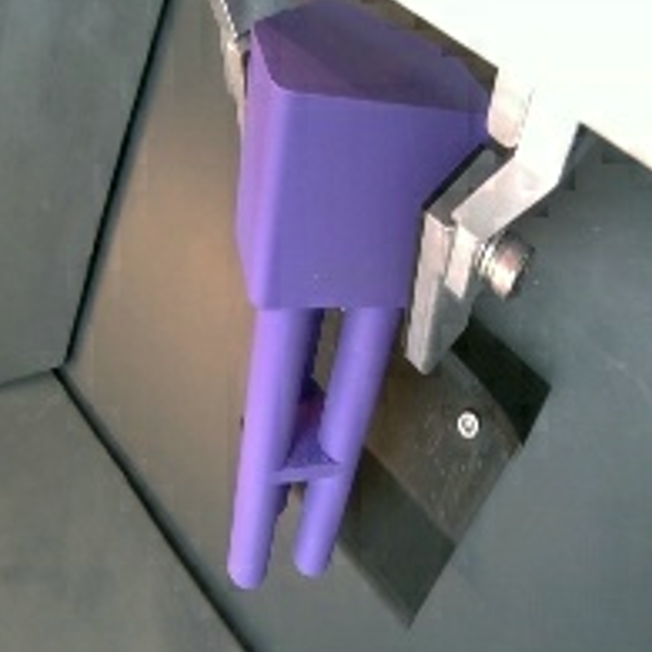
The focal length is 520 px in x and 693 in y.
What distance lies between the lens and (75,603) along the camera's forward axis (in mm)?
357

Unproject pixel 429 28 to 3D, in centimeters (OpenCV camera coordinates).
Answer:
(5.0, -10.8, 25.6)

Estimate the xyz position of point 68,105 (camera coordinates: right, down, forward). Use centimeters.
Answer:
(-16.9, -10.9, 34.4)

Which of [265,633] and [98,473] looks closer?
[265,633]

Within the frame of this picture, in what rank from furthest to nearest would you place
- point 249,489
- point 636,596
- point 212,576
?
point 212,576 → point 636,596 → point 249,489

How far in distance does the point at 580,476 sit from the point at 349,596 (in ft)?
0.468

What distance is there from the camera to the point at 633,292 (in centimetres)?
22.3

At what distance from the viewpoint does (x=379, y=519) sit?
269 millimetres

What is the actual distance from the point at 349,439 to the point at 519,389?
0.090m

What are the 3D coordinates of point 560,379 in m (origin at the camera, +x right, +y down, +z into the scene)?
(0.109, 0.019, 0.241)

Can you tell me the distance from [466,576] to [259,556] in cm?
13.5

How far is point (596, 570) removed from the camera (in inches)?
9.43

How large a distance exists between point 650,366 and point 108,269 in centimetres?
34.6

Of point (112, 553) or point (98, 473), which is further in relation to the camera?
point (98, 473)

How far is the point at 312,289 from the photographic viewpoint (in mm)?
129

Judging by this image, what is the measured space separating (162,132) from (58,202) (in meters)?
0.087

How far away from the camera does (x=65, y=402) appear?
0.417 m

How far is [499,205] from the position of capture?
0.094 metres

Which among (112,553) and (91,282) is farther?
(91,282)

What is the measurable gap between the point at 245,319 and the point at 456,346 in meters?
0.155

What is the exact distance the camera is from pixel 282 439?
160 mm

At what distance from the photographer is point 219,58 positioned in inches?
12.62

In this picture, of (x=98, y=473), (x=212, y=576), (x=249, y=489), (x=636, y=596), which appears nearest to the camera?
(x=249, y=489)
